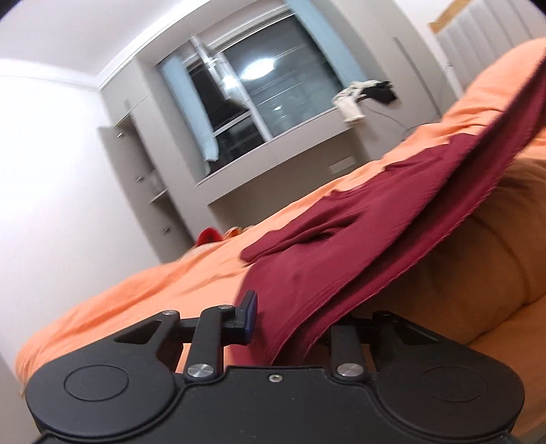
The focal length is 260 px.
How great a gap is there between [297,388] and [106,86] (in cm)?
297.4

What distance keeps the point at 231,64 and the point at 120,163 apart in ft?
5.26

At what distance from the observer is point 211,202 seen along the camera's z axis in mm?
2067

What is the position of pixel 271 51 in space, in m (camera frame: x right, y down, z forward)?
(-0.073, -2.037, 2.316)

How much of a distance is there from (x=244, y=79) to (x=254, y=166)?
129.1 cm

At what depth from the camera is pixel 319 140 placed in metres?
1.81

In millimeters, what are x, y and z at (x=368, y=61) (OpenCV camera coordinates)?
(761, -1463, 1704)

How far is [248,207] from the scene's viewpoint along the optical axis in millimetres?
2522

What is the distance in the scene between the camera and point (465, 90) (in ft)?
3.58

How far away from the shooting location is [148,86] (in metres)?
1.86

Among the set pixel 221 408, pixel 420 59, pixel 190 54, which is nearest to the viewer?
pixel 221 408

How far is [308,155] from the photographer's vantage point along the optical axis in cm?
229.8

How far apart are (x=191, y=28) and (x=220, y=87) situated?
860 mm

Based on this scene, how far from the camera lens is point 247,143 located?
2.58 metres

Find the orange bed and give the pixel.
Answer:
(153, 290)

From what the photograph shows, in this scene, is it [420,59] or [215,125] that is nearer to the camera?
[420,59]

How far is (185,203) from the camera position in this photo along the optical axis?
209.4 centimetres

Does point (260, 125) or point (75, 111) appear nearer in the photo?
point (75, 111)
